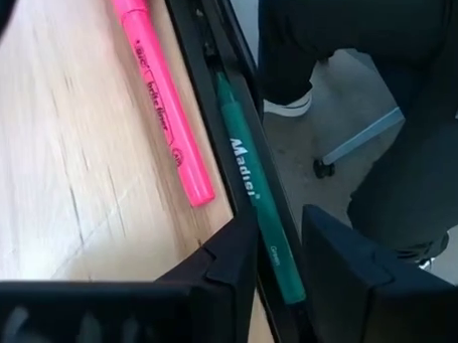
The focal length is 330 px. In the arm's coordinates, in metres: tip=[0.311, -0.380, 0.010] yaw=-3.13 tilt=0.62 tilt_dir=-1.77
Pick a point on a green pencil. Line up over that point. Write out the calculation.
Green pencil: at (255, 180)
Spot straight below the gripper: (278, 223)
Offset right in the picture: about -0.008 m
Offset up in the picture: about 0.015 m
Picture right, in the arm's axes = (cos(yaw), sin(yaw)) = (cos(-3.13), sin(-3.13)) = (-1.000, -0.012)
Picture up, in the arm's axes = (-sin(yaw), cos(yaw)) = (0.012, -1.000)
Move = offset right * picture right + offset up * picture up = -0.008 * (-1.000, -0.012) + 0.015 * (0.012, -1.000) = (0.008, -0.015) m
Goal = tip + move = (0.311, -0.380) + (0.008, -0.015) = (0.319, -0.395) m
Length of the move = sqrt(0.008^2 + (-0.015)^2) = 0.017 m
Lined up to begin with (within 0.02 m)? 0.017 < 0.02, so yes
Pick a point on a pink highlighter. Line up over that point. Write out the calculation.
Pink highlighter: at (201, 183)
Spot straight below the gripper: (278, 223)
Offset right in the picture: about -0.027 m
Offset up in the picture: about 0.012 m
Picture right, in the arm's axes = (cos(yaw), sin(yaw)) = (cos(-3.13), sin(-3.13)) = (-1.000, -0.012)
Picture up, in the arm's axes = (-sin(yaw), cos(yaw)) = (0.012, -1.000)
Move = offset right * picture right + offset up * picture up = -0.027 * (-1.000, -0.012) + 0.012 * (0.012, -1.000) = (0.027, -0.012) m
Goal = tip + move = (0.311, -0.380) + (0.027, -0.012) = (0.338, -0.392) m
Length of the move = sqrt(0.027^2 + (-0.012)^2) = 0.030 m
Lined up to begin with (within 0.02 m)? 0.030 >= 0.02, so no
